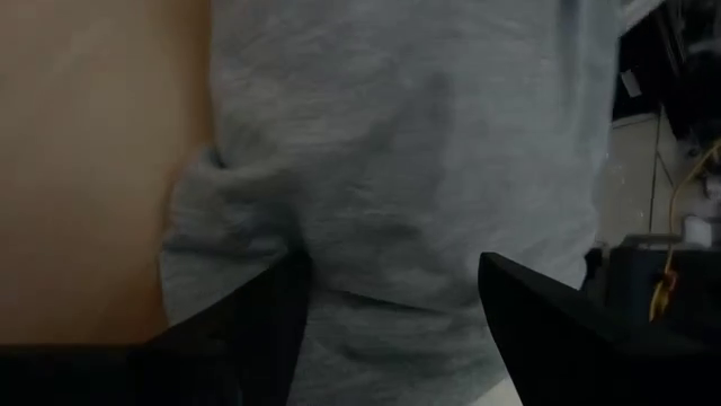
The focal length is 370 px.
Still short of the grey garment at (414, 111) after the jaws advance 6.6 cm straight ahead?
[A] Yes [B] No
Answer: B
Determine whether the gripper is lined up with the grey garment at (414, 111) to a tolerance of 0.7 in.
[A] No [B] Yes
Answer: A
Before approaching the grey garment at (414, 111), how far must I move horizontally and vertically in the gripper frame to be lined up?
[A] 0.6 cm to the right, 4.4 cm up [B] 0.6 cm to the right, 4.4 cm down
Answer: A
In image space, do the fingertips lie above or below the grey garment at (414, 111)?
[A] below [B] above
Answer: A
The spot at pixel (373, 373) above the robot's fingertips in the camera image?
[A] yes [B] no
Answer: B
